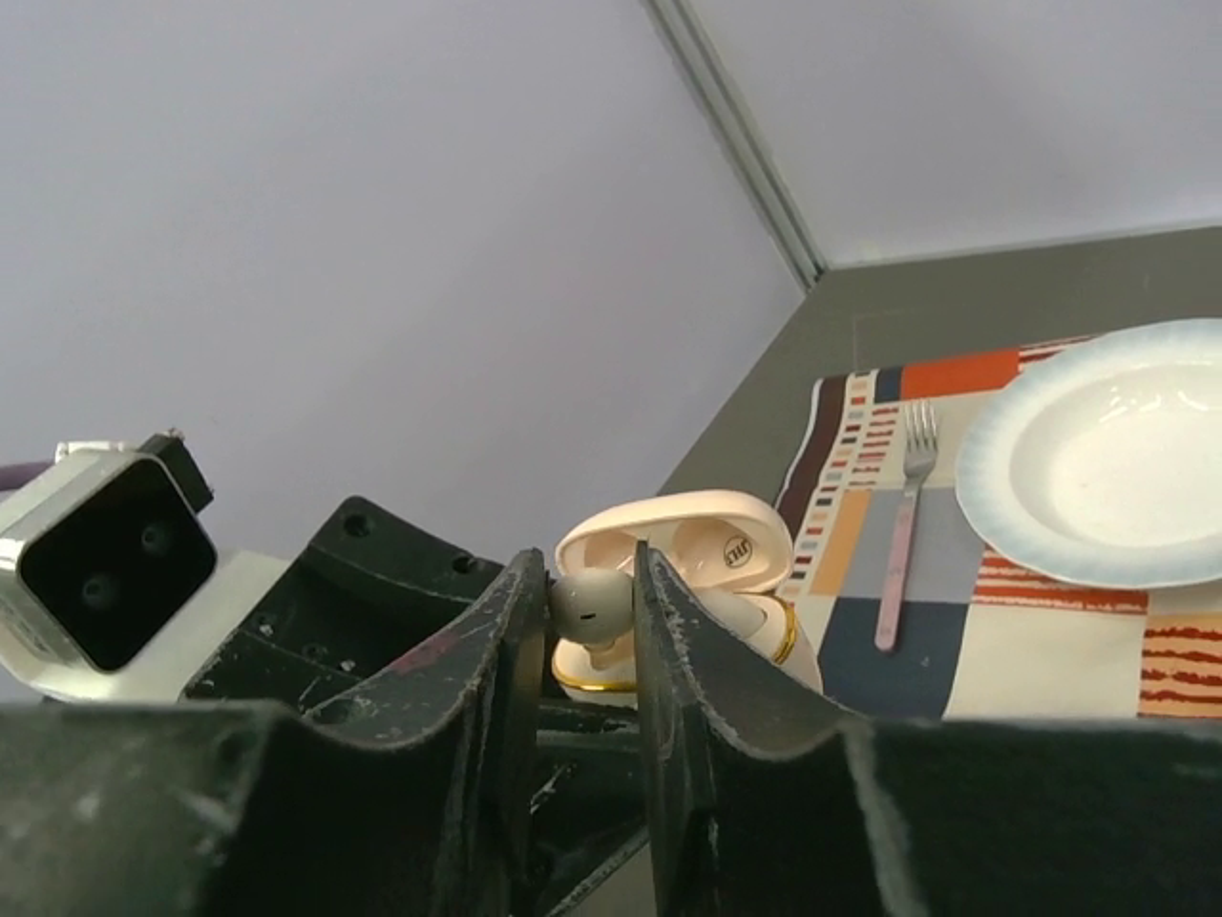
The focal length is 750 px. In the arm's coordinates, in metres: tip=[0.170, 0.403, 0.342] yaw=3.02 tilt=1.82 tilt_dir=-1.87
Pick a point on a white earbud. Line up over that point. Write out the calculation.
White earbud: at (596, 602)
Where the gripper would land: (591, 566)
Gap right in the image ≈ 0.000 m
Gap up in the image ≈ -0.008 m
Image right, in the arm's axes = (cos(yaw), sin(yaw)) = (cos(3.02), sin(3.02)) = (-0.993, 0.121)
Image up, in the arm's axes = (-sin(yaw), cos(yaw)) = (-0.121, -0.993)
Move = gap right · image right + gap up · image up = 0.000 · (-0.993, 0.121) + (-0.008) · (-0.121, -0.993) = (0.001, 0.008) m
Goal = tip + move = (0.170, 0.403) + (0.001, 0.008) = (0.171, 0.411) m
Length of the move = √(0.001² + 0.008²) = 0.008 m
Lined up to begin with (within 0.02 m)? 0.008 < 0.02, so yes
